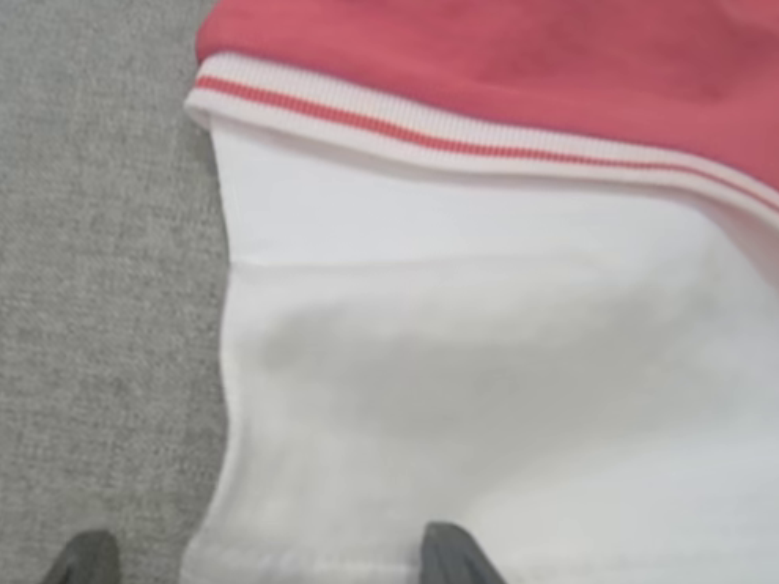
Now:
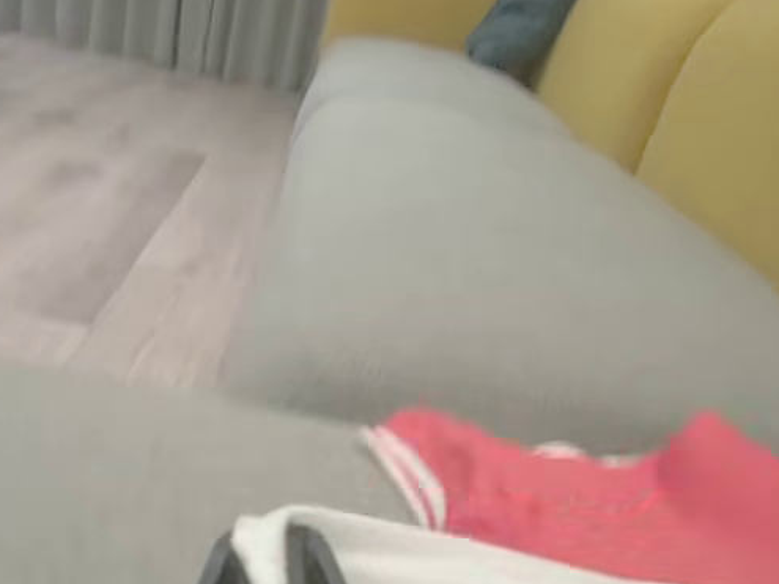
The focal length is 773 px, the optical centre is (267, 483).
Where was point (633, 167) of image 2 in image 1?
out of view
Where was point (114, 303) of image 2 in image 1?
out of view
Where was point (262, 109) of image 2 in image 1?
out of view
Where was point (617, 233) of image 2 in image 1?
out of view
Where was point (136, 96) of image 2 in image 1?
out of view
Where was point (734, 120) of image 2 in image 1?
out of view
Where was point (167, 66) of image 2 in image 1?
out of view
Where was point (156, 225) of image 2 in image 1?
out of view
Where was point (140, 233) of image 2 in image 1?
out of view
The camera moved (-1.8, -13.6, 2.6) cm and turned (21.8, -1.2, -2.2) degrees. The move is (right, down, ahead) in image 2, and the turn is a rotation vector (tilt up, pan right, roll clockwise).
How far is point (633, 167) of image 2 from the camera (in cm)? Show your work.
Match in image 1: out of view, so can't triangulate
Depth by eye ≈ 144.0 cm
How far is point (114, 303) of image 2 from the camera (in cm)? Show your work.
Match in image 1: out of view, so can't triangulate
Depth by eye ≈ 129.2 cm
